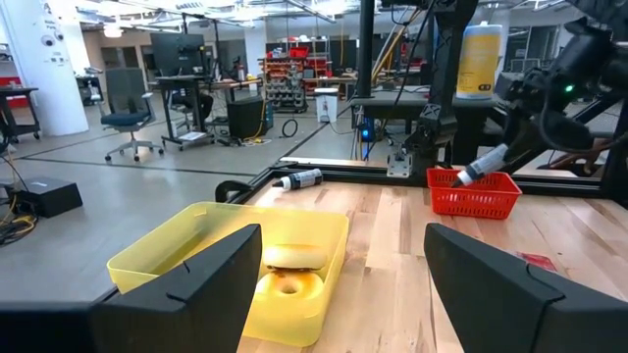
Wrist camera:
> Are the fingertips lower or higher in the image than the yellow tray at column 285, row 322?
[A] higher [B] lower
A
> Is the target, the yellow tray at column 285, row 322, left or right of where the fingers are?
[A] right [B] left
B
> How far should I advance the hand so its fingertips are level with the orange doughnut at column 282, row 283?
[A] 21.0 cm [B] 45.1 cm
A
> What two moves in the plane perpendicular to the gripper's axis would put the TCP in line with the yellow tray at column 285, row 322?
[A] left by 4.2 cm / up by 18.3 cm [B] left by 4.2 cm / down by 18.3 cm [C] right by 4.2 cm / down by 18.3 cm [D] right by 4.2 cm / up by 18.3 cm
B
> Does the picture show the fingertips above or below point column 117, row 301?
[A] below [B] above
B
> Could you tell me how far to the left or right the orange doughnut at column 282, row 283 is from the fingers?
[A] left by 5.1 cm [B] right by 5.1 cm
A
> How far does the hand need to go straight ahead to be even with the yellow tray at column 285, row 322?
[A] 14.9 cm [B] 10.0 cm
A
